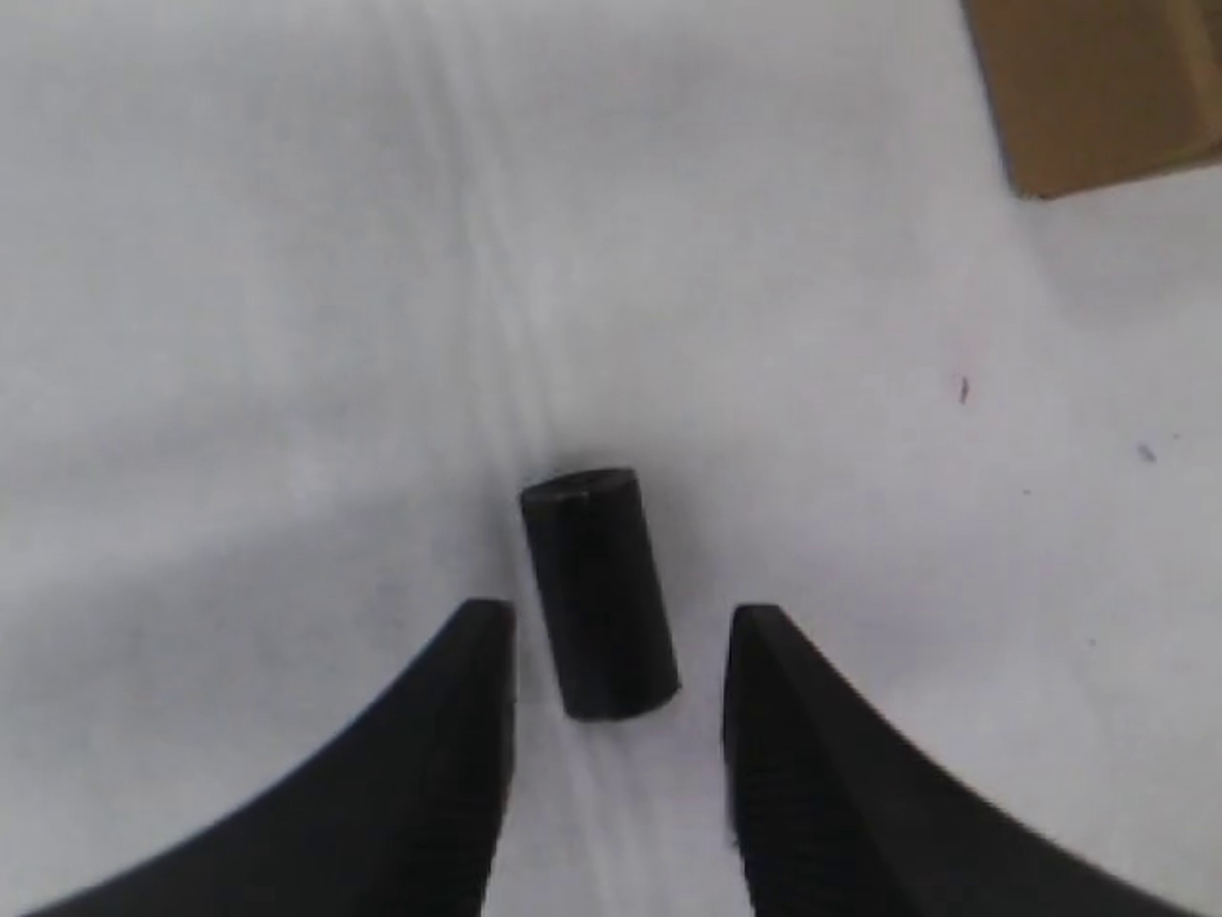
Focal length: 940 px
What does the black sleeve measure lengthwise?
Lengthwise, the black sleeve comes in at around 3.5 centimetres.
Camera-to-black sleeve range?
The black sleeve is at a depth of 13.0 centimetres.
Is the black sleeve more than 3 centimetres in width? (yes/no)
No
